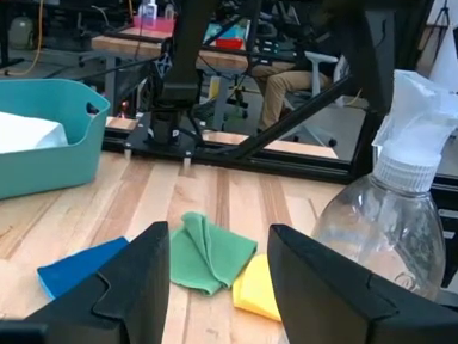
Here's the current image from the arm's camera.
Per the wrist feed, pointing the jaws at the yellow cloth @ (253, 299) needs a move down.
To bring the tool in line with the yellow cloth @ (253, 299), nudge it right.
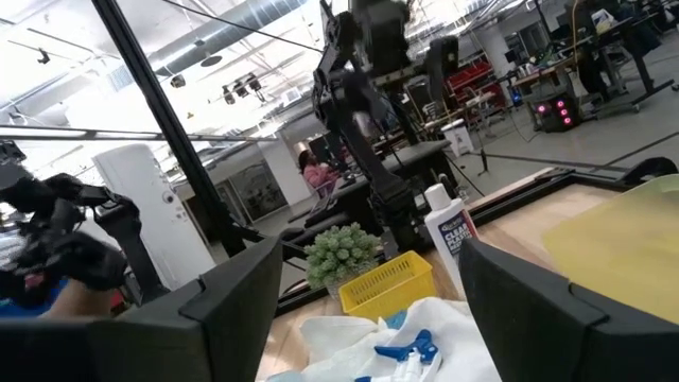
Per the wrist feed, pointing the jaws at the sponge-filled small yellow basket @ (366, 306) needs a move down.
